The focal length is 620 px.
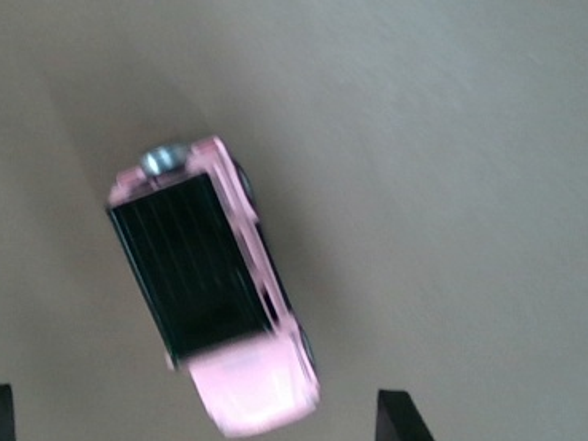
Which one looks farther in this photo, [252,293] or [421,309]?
[421,309]

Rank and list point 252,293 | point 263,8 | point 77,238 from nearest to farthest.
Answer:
point 252,293
point 263,8
point 77,238

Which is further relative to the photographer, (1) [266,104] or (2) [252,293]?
(1) [266,104]

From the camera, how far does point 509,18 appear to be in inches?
10.36

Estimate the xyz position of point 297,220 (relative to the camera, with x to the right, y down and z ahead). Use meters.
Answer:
(0.001, 0.000, 0.281)

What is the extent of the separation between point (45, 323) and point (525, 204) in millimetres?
229

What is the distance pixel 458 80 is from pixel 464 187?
0.047 m

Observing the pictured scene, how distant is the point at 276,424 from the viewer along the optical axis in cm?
30.4

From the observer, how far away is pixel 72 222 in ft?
0.916

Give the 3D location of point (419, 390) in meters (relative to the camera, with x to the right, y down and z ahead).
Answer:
(0.059, 0.080, 0.301)

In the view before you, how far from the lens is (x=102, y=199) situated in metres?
0.277

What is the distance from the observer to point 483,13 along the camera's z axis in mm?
263

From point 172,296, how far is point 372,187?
10.3 centimetres

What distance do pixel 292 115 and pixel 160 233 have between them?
0.083 m

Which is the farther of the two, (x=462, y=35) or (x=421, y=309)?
(x=421, y=309)

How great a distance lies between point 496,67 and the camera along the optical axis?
0.268 metres

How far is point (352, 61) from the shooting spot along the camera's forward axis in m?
0.266

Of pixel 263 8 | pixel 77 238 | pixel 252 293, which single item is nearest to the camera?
pixel 252 293

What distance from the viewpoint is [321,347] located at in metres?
0.295

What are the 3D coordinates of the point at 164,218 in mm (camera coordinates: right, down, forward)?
(-48, -1, 225)

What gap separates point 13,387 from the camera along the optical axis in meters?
0.297

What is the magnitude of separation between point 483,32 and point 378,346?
148 millimetres

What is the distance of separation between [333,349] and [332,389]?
2.0 centimetres
